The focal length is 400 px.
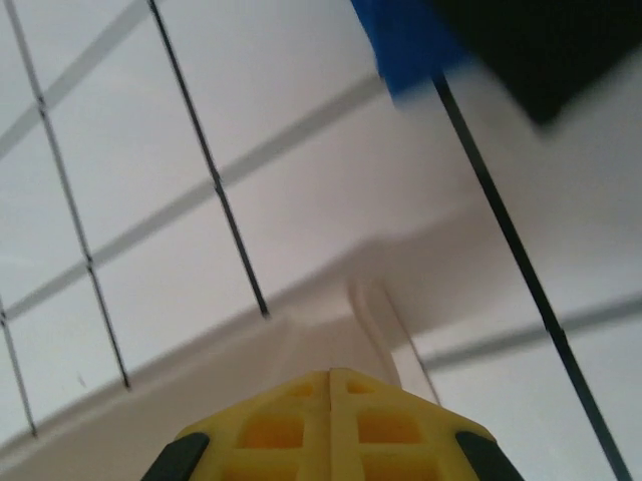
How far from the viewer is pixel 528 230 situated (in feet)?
0.406

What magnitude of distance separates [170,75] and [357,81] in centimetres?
9.6

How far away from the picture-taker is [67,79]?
219 mm

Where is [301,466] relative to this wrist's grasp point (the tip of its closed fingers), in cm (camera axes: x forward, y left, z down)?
(-3.7, 0.5, -0.3)

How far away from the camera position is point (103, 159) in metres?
0.209

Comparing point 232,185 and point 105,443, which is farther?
point 105,443

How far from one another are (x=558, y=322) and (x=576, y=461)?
4.3 centimetres

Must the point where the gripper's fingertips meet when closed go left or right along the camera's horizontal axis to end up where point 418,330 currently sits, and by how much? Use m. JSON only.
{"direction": "right", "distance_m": 0.033}

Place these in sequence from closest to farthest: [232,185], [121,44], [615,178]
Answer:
1. [615,178]
2. [232,185]
3. [121,44]

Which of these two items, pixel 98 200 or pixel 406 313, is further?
pixel 98 200

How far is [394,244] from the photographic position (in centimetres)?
14.3

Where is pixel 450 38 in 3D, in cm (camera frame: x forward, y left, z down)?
(11.9, -3.9, -6.3)

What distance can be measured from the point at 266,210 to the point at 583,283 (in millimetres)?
115

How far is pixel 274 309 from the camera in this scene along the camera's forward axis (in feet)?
0.545

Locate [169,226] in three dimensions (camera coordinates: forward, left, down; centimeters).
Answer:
(19.0, 7.3, -0.9)

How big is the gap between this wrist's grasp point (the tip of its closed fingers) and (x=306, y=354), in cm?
6.9

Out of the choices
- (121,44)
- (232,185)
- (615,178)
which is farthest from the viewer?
(121,44)

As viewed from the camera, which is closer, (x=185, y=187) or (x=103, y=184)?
(x=185, y=187)

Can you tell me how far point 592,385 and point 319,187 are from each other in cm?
11.1

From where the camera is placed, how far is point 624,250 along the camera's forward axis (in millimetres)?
113

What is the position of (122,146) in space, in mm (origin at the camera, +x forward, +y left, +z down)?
(202, 101, -50)

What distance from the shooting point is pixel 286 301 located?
0.163 metres

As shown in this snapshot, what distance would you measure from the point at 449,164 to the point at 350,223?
4.1cm

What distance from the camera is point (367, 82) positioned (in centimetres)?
14.4

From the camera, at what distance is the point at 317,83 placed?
6.02 inches

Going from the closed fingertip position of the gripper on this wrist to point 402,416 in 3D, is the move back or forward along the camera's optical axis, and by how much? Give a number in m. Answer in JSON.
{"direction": "back", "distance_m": 0.023}

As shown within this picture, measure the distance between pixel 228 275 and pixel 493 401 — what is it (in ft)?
0.377
